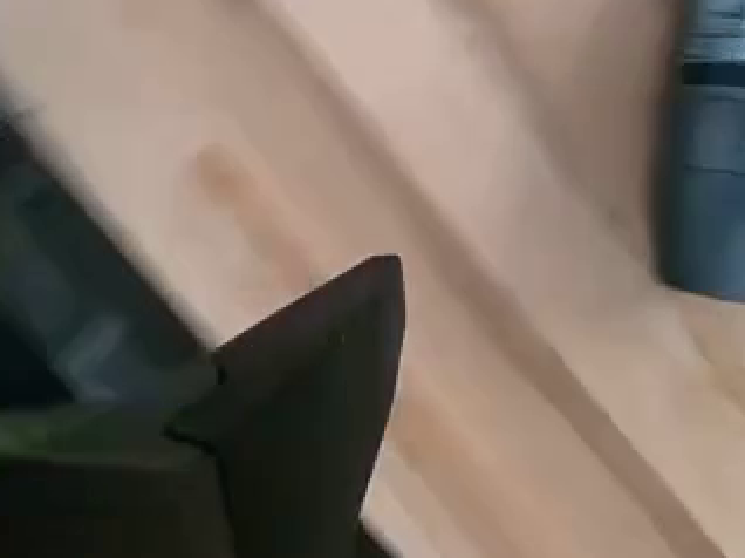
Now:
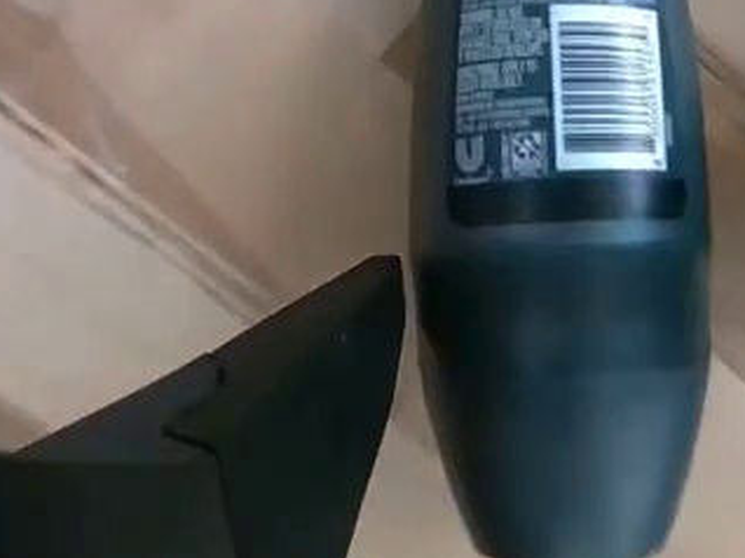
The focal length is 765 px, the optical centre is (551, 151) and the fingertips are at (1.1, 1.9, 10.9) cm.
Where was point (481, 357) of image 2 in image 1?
[681, 149]
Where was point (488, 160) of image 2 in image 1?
[712, 48]
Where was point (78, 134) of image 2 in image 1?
[477, 15]
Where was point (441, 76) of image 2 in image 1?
[689, 2]
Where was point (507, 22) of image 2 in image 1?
out of view
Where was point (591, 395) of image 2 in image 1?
[742, 185]
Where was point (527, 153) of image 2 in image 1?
[734, 46]
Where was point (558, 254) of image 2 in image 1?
[737, 103]
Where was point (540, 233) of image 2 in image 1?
[729, 91]
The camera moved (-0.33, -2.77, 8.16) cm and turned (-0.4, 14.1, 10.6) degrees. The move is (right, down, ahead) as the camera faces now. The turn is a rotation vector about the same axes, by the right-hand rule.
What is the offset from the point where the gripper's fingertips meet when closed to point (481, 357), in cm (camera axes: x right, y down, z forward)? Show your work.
In image 1: (681, 149)
Lens distortion: small
Corrected for the turn = (681, 149) rotated by (0.4, -14.1, -10.6) degrees = (489, 137)
Shift in y = 137 − 357 = -220 px
Pixels from centre = 137 − 151 = -14 px
Depth = (focal length × move down − pixels from centre × move ahead) ÷ shift = (765 × (-2.77) − (-14) × 8.16) ÷ (-220) = (-2119.05 − (-114.24)) ÷ (-220) = -2004.81 ÷ (-220) = 9.1 cm
Right of the camera = (x − centre x) × depth ÷ focal length = (481 − 551) × 9.1 ÷ 765 = -0.8 cm
Down from the camera = (y − centre y) × depth ÷ focal length = (357 − 151) × 9.1 ÷ 765 = 2.5 cm
From the fingertips = (right, down, depth) − fingertips = (-0.8, 2.5, 9.1) − (1.1, 1.9, 10.9) = (-1.9, 0.6, -1.8) cm
Is that point where the fingertips would close? yes
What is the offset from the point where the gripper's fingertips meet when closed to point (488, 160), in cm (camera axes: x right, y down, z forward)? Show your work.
In image 1: (712, 48)
Lens distortion: small
Corrected for the turn = (712, 48) rotated by (0.4, -14.1, -10.6) degrees = (501, 34)
Shift in y = 34 − 160 = -126 px
Pixels from centre = 34 − 151 = -117 px
Depth = (focal length × move down − pixels from centre × move ahead) ÷ shift = (765 × (-2.77) − (-117) × 8.16) ÷ (-126) = (-2119.05 − (-954.72)) ÷ (-126) = -1164.33 ÷ (-126) = 9.2 cm
Right of the camera = (x − centre x) × depth ÷ focal length = (488 − 551) × 9.2 ÷ 765 = -0.8 cm
Down from the camera = (y − centre y) × depth ÷ focal length = (160 − 151) × 9.2 ÷ 765 = 0.1 cm
From the fingertips = (right, down, depth) − fingertips = (-0.8, 0.1, 9.2) − (1.1, 1.9, 10.9) = (-1.9, -1.8, -1.7) cm
Is that point where the fingertips would close? no
